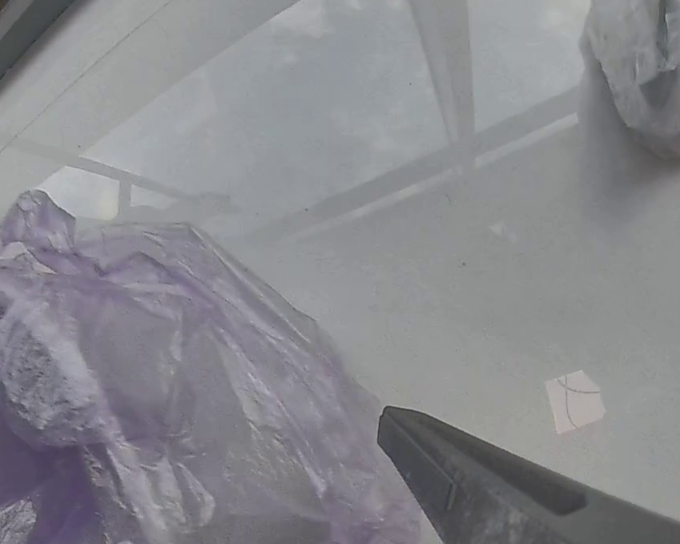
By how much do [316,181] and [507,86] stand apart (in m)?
0.158

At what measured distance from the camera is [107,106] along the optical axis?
15.72 inches

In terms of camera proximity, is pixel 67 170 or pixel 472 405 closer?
pixel 472 405

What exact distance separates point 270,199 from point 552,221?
8.37 inches

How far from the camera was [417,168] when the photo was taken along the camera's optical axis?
309mm

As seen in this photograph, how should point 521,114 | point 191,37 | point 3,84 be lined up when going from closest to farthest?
1. point 521,114
2. point 191,37
3. point 3,84

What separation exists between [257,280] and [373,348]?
110 millimetres

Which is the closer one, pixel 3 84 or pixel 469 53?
pixel 469 53

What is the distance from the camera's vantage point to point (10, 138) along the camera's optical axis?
1.538ft

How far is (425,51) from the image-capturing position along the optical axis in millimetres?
301

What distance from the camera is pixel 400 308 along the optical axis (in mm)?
318

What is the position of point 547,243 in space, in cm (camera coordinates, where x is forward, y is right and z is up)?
(28.6, 14.1, 1.6)

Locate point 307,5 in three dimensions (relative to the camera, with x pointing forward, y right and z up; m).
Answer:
(0.325, -0.015, 0.230)

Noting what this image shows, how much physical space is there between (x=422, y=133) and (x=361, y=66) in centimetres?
7.3

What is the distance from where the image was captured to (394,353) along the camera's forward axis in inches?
12.56

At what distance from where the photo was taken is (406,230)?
31.4 cm

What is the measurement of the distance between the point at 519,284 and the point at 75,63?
0.546 metres

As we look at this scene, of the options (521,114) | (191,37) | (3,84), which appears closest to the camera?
(521,114)

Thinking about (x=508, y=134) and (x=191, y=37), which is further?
(x=191, y=37)

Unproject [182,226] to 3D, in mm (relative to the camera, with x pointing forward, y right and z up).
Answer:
(370, -146, 42)

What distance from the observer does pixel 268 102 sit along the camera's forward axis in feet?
1.117

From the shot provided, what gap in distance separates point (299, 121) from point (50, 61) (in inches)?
16.32

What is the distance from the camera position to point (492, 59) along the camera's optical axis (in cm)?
28.7
